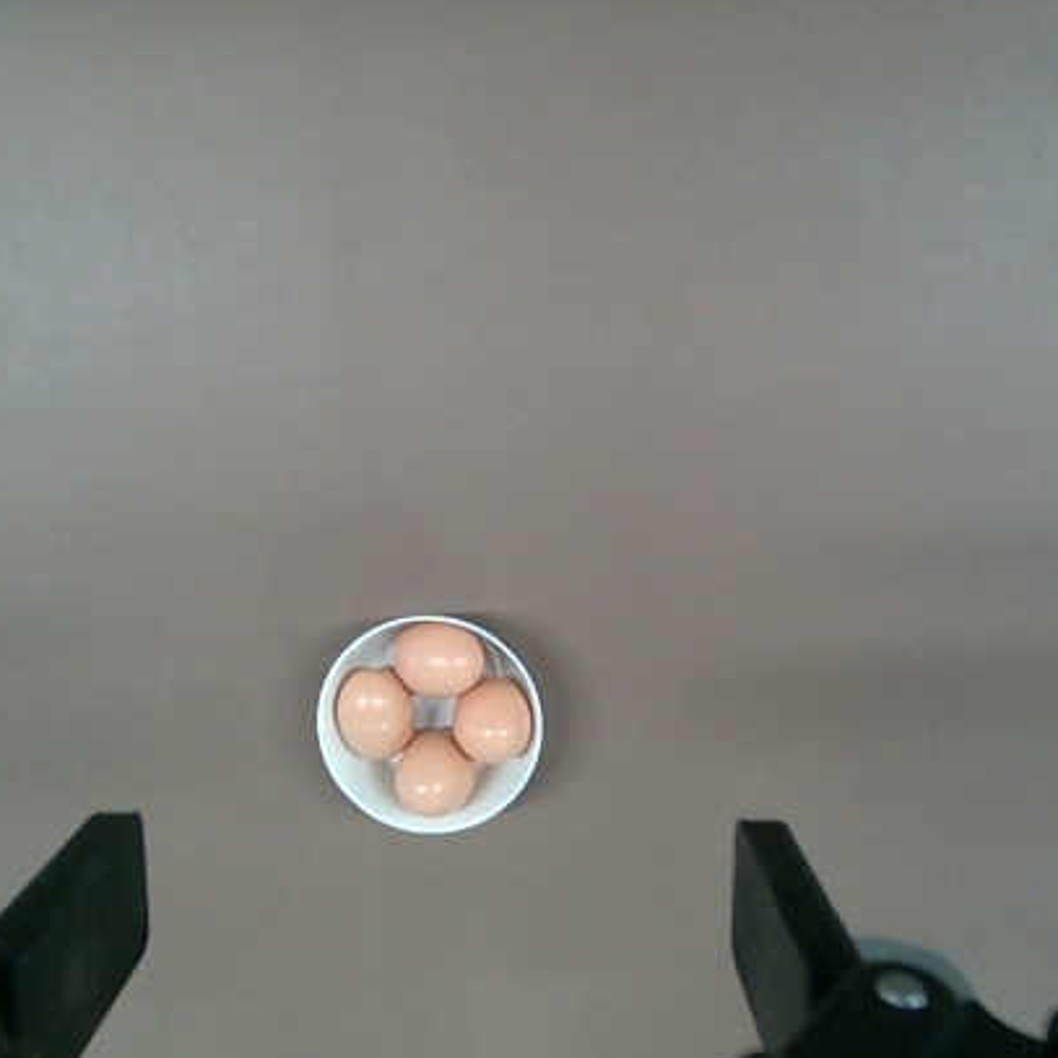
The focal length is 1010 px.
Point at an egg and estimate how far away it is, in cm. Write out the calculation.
Location: (435, 770)
Endpoints: (404, 805), (460, 750)
Apparent span = √((460 − 404)² + (805 − 750)²) = 78 px
Physical span ≈ 4.0 cm
Depth = focal length × physical span / apparent span = 1010 × 4.0 / 78 = 51.8 cm
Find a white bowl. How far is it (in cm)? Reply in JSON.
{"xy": [365, 781], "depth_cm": 54.4}
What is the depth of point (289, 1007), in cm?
60.4
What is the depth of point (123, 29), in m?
0.540
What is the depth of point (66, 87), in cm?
54.5
